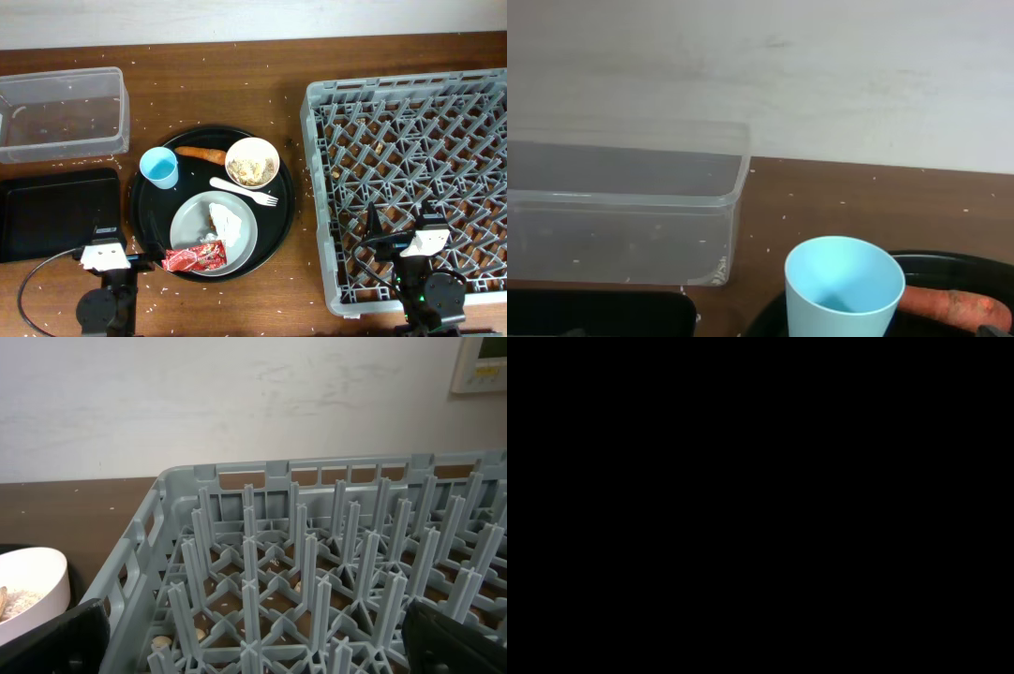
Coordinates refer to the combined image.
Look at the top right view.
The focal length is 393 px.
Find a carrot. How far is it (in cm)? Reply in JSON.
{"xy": [955, 307], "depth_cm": 31.2}
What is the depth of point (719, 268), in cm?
35.3
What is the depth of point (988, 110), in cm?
57.6
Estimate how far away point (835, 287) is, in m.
0.29
